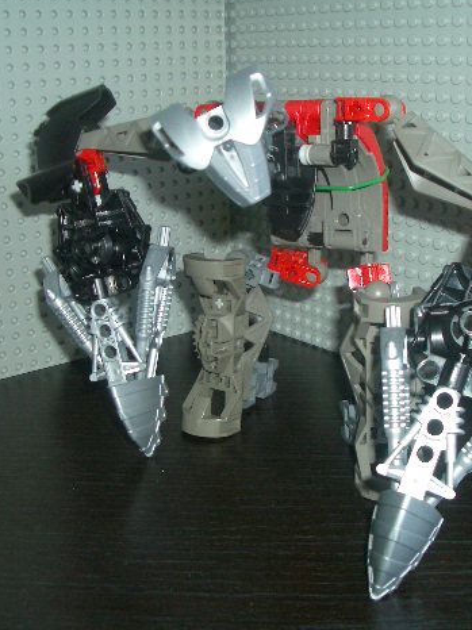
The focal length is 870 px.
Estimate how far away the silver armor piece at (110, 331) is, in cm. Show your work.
Endpoints: (167, 227), (146, 456)
Real size ≈ 8.7 cm
Apparent size = √((167 - 146)² + (456 - 227)²) = 230 px
Depth = focal length · real size / apparent size = 870 · 8.7 / 230 = 32.9 cm
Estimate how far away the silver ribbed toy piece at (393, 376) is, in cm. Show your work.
Endpoints: (393, 306), (397, 466)
Real size ≈ 4.5 cm
Apparent size = √((397 - 393)² + (466 - 306)²) = 160 px
Depth = focal length · real size / apparent size = 870 · 4.5 / 160 = 24.5 cm
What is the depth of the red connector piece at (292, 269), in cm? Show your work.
Endpoints: (268, 262), (324, 273)
Real size ≈ 2.1 cm
Apparent size = √((324 - 268)² + (273 - 262)²) = 57 px
Depth = focal length · real size / apparent size = 870 · 2.1 / 57 = 32.1 cm
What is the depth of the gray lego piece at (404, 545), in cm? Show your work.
Endpoints: (413, 496), (378, 600)
Real size ≈ 3.1 cm
Apparent size = √((413 - 378)² + (600 - 496)²) = 110 px
Depth = focal length · real size / apparent size = 870 · 3.1 / 110 = 24.5 cm
